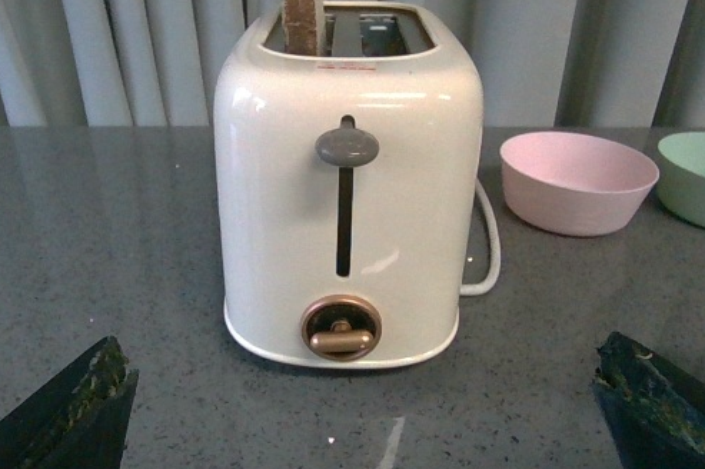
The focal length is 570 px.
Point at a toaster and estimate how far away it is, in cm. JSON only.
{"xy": [348, 149], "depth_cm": 20.6}
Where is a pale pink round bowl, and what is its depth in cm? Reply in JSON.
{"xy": [582, 170], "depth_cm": 48.7}
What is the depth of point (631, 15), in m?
0.57
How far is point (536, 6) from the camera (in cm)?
56.4
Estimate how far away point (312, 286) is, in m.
0.26
